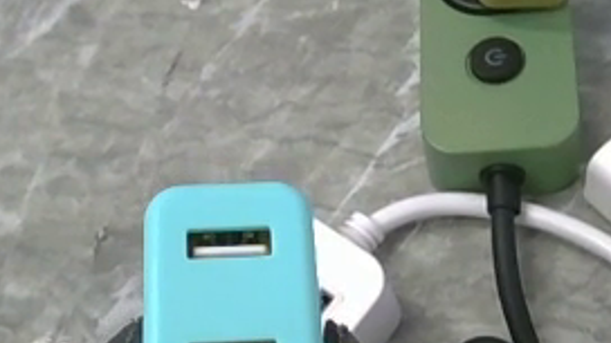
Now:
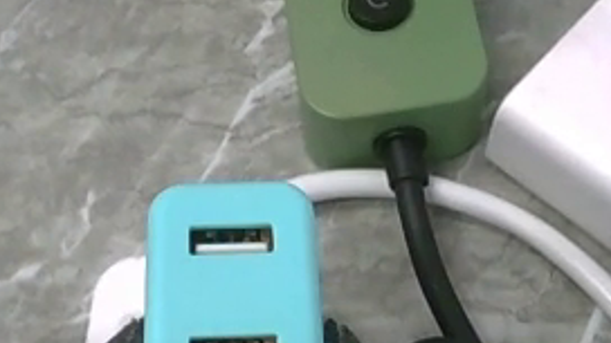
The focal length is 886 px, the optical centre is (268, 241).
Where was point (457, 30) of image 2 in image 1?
[565, 92]
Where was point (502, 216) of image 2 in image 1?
[598, 246]
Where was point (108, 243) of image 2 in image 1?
hidden
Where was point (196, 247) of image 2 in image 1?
moved
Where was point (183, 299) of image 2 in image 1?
moved
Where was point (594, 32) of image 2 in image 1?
out of view
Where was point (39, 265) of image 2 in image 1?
hidden
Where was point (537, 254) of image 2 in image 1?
out of view
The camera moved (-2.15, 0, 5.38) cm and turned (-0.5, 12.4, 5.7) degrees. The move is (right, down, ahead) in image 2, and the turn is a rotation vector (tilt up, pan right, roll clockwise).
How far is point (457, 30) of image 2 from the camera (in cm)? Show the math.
Same point in image 1: (565, 92)
Lens distortion: small
Corrected for the turn = (565, 92) rotated by (0.5, -12.4, -5.7) degrees = (348, 73)
Shift in x = 348 − 457 = -109 px
Pixels from centre = 348 − 268 = 80 px
Depth = (focal length × move right − pixels from centre × move ahead) / shift = (886 × (-2.15) − 80 × 5.38) / (-109) = (-1904.9 − 430.4) / (-109) = -2335.3 / (-109) = 21.4 cm
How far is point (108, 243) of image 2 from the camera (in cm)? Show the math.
Same point in image 1: hidden, so can't triangulate
Depth by eye ≈ 23.4 cm
